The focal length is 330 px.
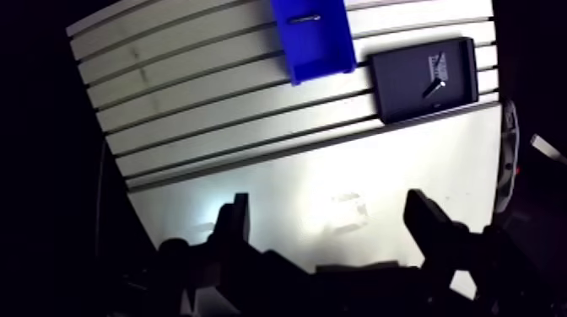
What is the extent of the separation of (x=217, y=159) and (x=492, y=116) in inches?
22.38

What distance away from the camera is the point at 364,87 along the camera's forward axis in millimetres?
543

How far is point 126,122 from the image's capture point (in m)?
0.559

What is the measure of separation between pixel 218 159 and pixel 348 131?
0.245 meters

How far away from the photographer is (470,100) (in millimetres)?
528

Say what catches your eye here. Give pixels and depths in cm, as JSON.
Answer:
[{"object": "blue plastic bin", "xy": [325, 63], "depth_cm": 50.8}, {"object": "slotted aluminium bench", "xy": [212, 110], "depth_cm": 55.6}, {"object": "flat black tray", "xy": [398, 83], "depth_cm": 53.3}]

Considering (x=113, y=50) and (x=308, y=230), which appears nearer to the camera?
(x=113, y=50)

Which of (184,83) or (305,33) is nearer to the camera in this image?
(305,33)

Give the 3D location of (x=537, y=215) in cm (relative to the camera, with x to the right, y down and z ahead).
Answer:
(211.7, 42.7, 190.9)

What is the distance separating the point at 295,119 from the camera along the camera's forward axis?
0.565 metres

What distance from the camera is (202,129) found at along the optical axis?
0.578 meters

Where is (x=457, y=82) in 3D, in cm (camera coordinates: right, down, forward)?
(35.5, -15.2, 53.0)

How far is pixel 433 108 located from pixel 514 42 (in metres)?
1.505

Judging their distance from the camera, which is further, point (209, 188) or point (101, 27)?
point (209, 188)

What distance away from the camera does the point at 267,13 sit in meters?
0.488

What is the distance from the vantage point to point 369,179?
606mm

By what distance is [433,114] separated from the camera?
0.547 metres

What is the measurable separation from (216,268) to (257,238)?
55.8 cm
